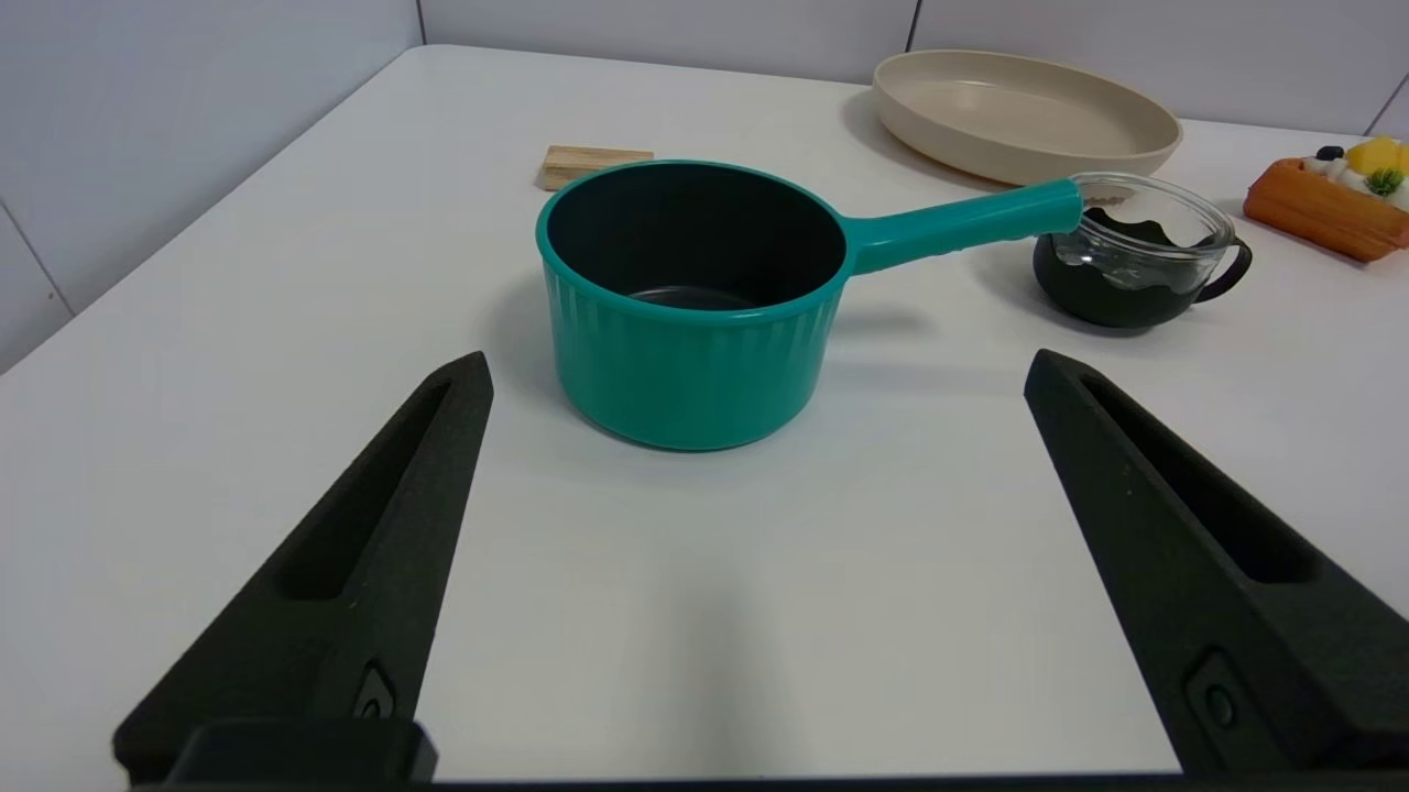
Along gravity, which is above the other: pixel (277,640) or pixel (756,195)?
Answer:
It's pixel (277,640).
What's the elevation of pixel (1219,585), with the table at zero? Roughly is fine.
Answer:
Its height is 122 mm.
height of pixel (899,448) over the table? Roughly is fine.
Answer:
It's 0 mm up.
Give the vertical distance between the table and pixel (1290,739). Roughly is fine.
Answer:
Its height is 119 mm.
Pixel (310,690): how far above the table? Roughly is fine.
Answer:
Its height is 118 mm.
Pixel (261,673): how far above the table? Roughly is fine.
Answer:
It's 117 mm up.
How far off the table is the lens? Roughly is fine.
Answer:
The camera is at 181 mm.
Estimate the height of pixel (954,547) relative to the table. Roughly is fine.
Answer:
It's 0 mm up.
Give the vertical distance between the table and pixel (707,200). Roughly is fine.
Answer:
Its height is 48 mm.
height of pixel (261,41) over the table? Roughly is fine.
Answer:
Its height is 54 mm.
